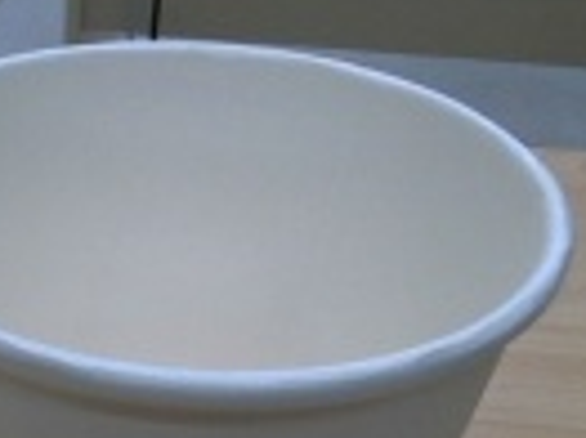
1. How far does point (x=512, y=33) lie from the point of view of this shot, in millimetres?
1583 millimetres
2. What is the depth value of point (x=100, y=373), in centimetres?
7.7 centimetres
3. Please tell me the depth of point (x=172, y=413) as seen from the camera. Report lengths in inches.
3.3 inches
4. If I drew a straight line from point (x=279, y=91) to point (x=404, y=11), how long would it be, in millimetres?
1434 millimetres
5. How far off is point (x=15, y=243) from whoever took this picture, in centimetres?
15.1 centimetres
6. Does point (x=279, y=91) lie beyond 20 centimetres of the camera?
no
